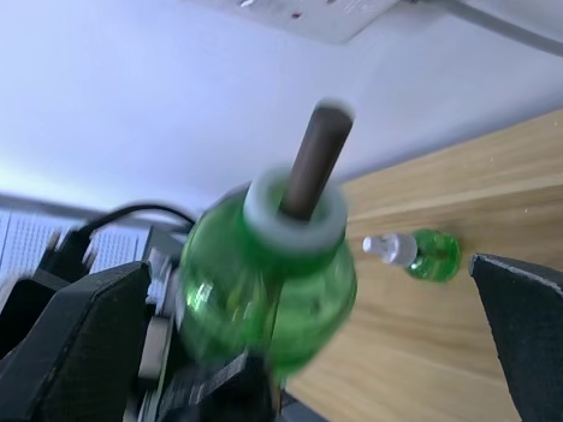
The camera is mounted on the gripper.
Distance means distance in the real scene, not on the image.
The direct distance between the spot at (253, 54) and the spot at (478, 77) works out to 173 mm.
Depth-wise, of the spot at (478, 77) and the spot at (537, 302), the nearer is the spot at (537, 302).
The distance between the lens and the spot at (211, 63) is 389 mm.
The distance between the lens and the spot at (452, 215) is 404 mm.
